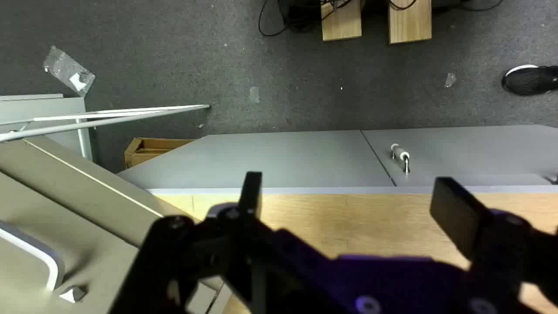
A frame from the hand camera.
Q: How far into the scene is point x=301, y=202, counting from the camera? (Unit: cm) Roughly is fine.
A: The depth is 42cm.
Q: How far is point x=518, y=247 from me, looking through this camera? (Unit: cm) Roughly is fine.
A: I'd say 9cm.
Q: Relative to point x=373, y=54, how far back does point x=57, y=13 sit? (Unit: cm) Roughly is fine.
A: Roughly 19cm.
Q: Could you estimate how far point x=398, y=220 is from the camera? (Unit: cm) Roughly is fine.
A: Estimated at 41cm.
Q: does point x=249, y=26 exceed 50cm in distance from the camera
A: Yep
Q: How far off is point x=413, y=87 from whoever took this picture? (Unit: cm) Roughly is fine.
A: About 99cm from the camera.
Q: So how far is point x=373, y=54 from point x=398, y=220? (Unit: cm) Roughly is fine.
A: The distance is about 72cm.
